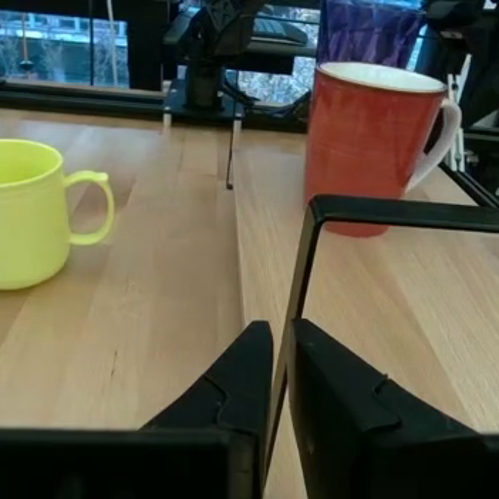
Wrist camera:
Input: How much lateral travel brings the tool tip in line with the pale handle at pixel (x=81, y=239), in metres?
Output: 0.146 metres to the left, more or less.
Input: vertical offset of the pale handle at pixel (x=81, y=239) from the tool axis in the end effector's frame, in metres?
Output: Move the gripper 0.063 metres down.
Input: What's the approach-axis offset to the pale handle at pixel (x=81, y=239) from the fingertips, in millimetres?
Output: Roughly 280 millimetres.
